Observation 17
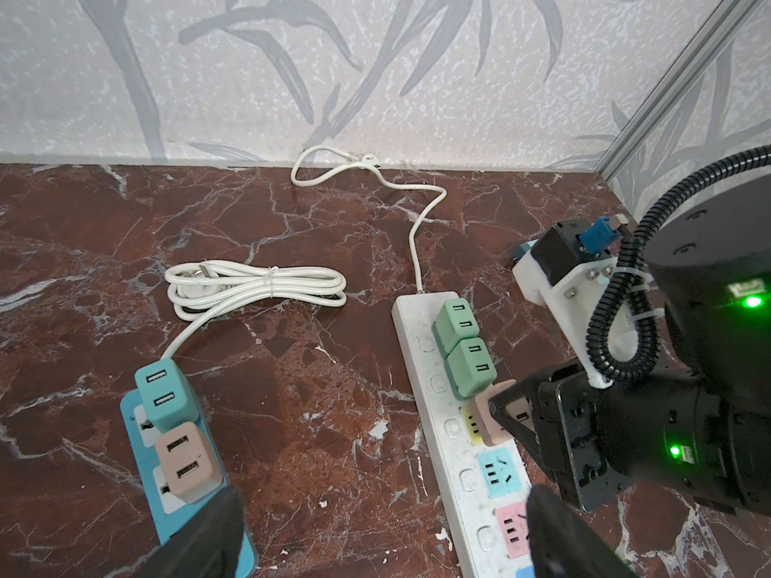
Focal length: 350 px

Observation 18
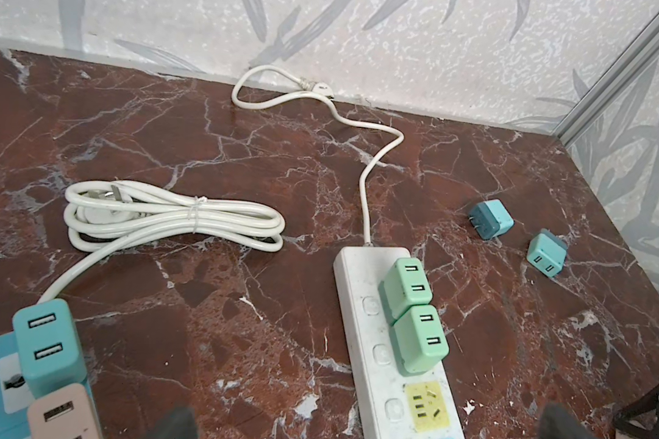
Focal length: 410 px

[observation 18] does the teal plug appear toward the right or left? left
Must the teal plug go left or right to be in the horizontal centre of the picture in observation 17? right
